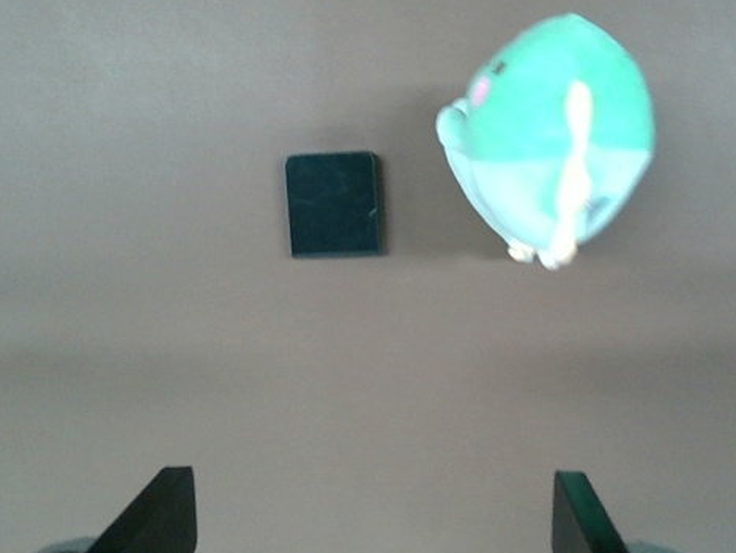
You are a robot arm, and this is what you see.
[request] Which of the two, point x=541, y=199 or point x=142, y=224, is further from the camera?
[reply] point x=142, y=224
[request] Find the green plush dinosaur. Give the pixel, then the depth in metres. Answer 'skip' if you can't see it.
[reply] x=558, y=136, 0.301m
